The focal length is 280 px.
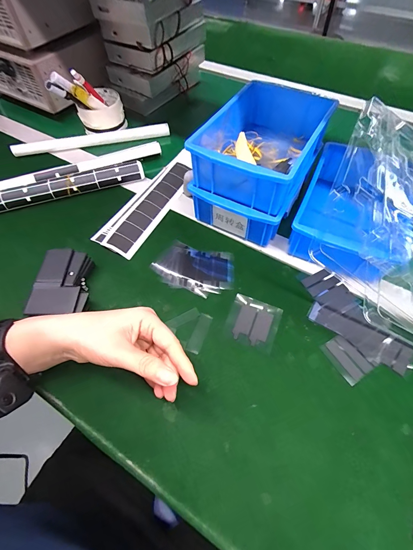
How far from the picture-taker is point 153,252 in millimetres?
406

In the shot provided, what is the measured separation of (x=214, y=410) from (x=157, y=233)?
10.47 inches

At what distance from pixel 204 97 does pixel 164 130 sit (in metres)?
0.242

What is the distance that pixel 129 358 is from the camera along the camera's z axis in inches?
9.36

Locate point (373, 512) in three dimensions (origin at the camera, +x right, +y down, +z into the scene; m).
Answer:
(0.148, 0.211, 0.244)

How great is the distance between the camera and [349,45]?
0.781 meters

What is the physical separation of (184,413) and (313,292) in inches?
8.61

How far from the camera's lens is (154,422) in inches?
11.13

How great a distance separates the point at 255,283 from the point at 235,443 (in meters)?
0.186

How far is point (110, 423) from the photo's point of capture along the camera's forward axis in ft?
0.927

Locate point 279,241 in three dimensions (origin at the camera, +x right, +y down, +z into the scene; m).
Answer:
(0.108, -0.049, 0.408)

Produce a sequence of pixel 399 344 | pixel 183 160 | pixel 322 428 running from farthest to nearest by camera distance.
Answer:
pixel 183 160 → pixel 399 344 → pixel 322 428

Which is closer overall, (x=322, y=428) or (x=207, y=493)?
(x=207, y=493)

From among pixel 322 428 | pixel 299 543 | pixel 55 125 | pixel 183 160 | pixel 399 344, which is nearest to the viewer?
pixel 299 543

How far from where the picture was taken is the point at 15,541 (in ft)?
0.634

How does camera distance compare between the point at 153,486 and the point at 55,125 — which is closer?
the point at 153,486

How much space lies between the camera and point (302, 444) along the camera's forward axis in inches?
10.76

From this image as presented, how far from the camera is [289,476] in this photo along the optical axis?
25.7cm

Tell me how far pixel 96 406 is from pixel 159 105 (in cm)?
61.2

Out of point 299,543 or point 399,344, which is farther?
point 399,344

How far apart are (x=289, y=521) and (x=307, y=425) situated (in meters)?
0.080

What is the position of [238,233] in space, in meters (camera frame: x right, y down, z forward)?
(0.047, -0.062, 0.407)

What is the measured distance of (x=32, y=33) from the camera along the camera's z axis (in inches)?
18.88
